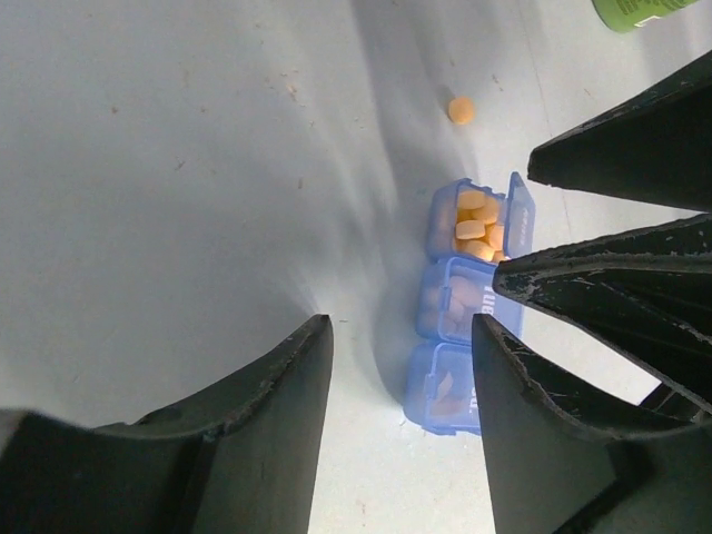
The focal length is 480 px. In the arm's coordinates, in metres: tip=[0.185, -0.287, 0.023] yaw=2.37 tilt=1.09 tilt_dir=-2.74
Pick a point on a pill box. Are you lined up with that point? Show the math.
Pill box: at (442, 394)
Going straight down, the gripper lands at: (368, 327)
Gap right in the picture ≈ 0.016 m
Gap up in the picture ≈ -0.021 m
Picture right, in the arm's axes = (cos(yaw), sin(yaw)) = (cos(2.37), sin(2.37)) = (-0.717, 0.697)
Picture up, in the arm's axes = (-sin(yaw), cos(yaw)) = (-0.697, -0.717)
Move = gap right · picture right + gap up · picture up = 0.016 · (-0.717, 0.697) + (-0.021) · (-0.697, -0.717) = (0.003, 0.026) m
New position = tip + move = (0.185, -0.287) + (0.003, 0.026) = (0.188, -0.261) m
Distance to move = √(0.003² + 0.026²) = 0.026 m
Lined up (within 0.02 m)? 0.026 ≥ 0.02, so no
